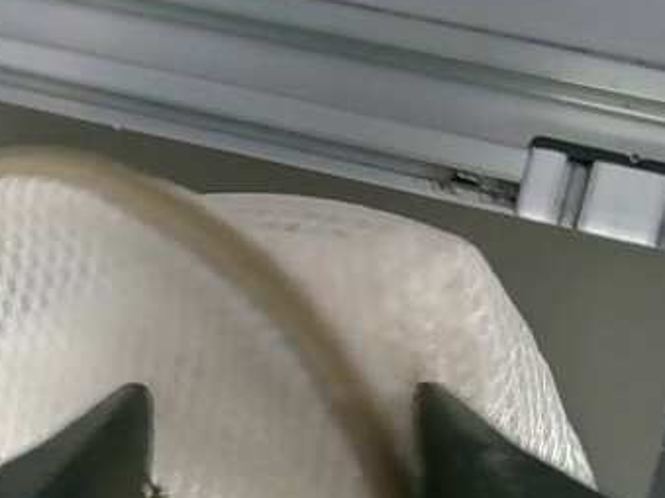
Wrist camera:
- farthest of the point at <277, 271> and the point at <511, 381>: point at <511, 381>
- lens-to-point at <536, 81> distance (inches): 9.6
- distance camera to the point at <656, 406> (inches): 8.2
- the point at <324, 422> camera depth (inches): 4.7
- distance camera to the point at <273, 289> (inches): 4.8
- the point at <146, 334> distance from lens (inches): 5.2
